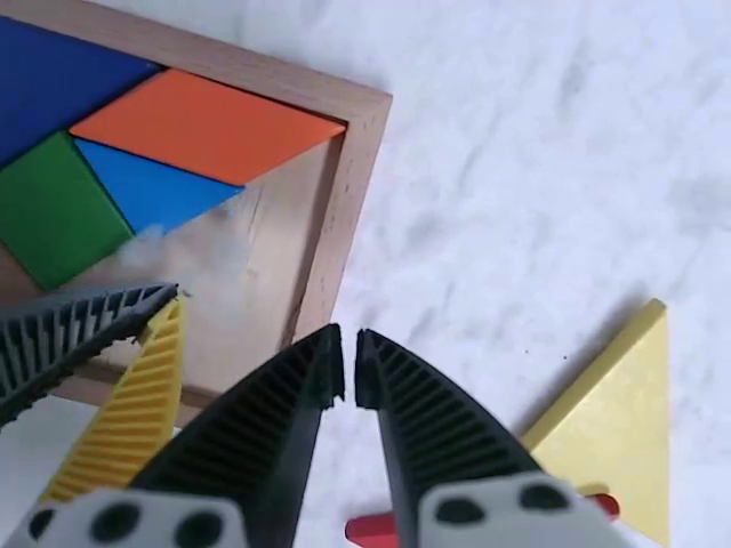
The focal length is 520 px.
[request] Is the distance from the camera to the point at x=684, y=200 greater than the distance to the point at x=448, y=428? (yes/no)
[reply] Yes
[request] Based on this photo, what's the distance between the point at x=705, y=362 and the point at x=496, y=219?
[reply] A straight line from the point at x=705, y=362 to the point at x=496, y=219 would be 9.1 centimetres long.
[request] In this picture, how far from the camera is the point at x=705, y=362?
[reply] The depth of the point at x=705, y=362 is 18.0 centimetres.
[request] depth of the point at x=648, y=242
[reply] Looking through the camera, the point at x=648, y=242 is about 16.8 centimetres away.
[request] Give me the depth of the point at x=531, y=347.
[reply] Seen from the camera, the point at x=531, y=347 lies at a depth of 18.0 centimetres.
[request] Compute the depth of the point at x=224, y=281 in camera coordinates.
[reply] Relative to the camera, the point at x=224, y=281 sits at a depth of 17.4 centimetres.
